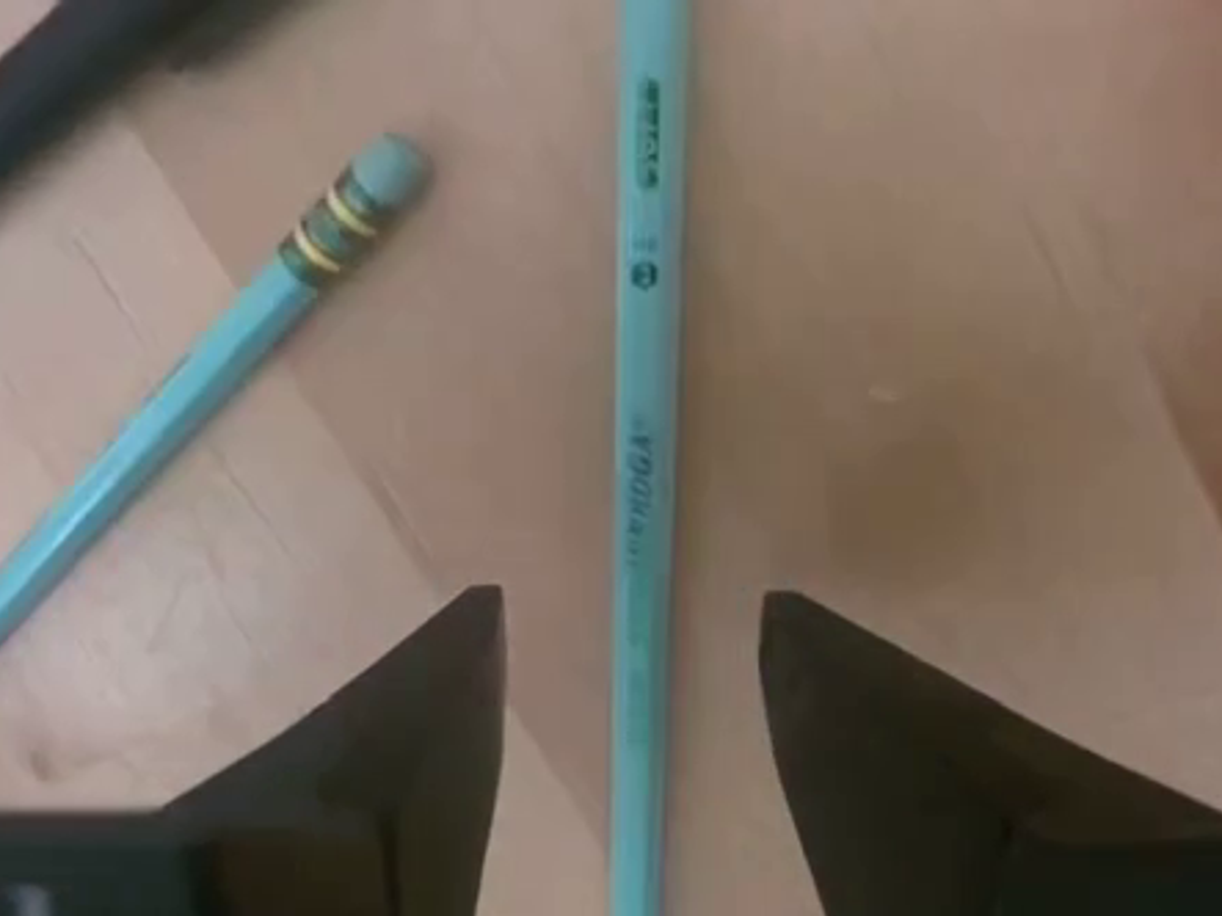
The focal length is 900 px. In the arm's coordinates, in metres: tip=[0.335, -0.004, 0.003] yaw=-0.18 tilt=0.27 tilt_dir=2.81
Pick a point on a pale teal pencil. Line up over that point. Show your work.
Pale teal pencil: pixel (329, 244)
Spot straight below the gripper: (656, 607)
Offset right in the picture ≈ -0.042 m
Offset up in the picture ≈ 0.046 m
Picture right, in the arm's axes = (cos(yaw), sin(yaw)) = (cos(-0.18), sin(-0.18)) = (0.984, -0.179)
Picture up, in the arm's axes = (-sin(yaw), cos(yaw)) = (0.179, 0.984)
Move = offset right × picture right + offset up × picture up = -0.042 × (0.984, -0.179) + 0.046 × (0.179, 0.984) = (-0.033, 0.053) m
New position = tip + move = (0.335, -0.004) + (-0.033, 0.053) = (0.302, 0.049) m
Length of the move = √((-0.033)² + 0.053²) = 0.062 m
Lined up already (within 0.02 m)? 0.062 ≥ 0.02, so no
